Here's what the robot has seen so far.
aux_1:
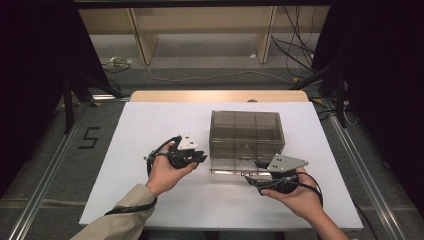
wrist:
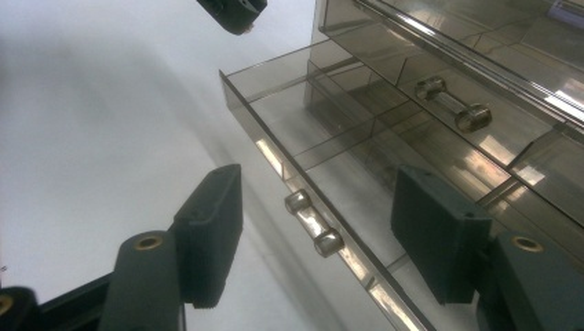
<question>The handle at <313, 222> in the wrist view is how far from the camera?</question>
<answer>Approximately 13.9cm.</answer>
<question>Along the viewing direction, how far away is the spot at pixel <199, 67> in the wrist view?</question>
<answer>Approximately 29.7cm.</answer>
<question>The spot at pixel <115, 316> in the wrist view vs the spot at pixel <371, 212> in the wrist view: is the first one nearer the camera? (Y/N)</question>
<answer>Y.</answer>
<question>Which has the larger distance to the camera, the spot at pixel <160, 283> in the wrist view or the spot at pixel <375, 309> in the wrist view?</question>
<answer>The spot at pixel <375, 309> in the wrist view.</answer>
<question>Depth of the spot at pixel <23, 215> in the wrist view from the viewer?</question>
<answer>Approximately 18.5cm.</answer>
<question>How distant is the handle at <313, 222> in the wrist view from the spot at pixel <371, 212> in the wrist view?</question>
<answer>Approximately 7.4cm.</answer>
